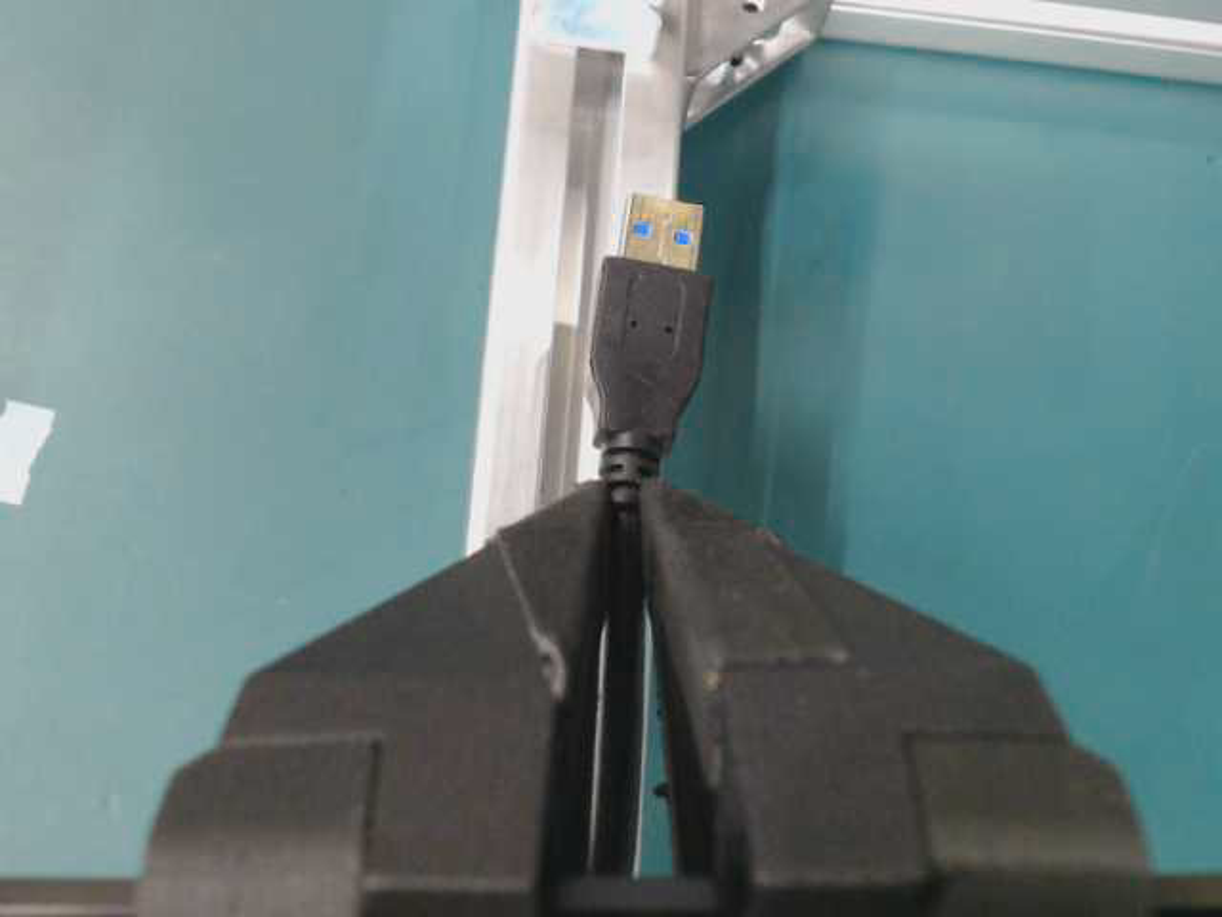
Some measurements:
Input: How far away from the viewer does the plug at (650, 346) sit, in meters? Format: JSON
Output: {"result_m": 0.163}
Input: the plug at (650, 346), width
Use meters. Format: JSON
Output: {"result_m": 0.015}
